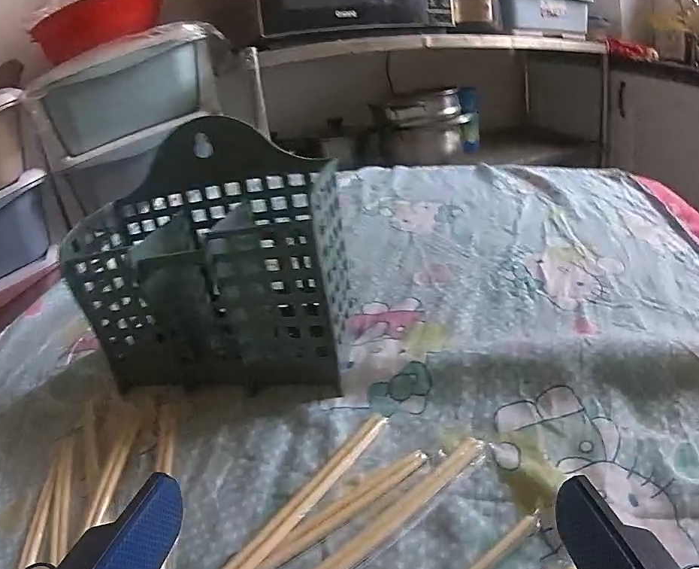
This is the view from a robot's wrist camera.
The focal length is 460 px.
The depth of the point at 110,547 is 7.0 centimetres.
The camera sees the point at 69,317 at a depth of 42.1 centimetres.
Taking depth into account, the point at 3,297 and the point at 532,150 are 141.3 centimetres apart.
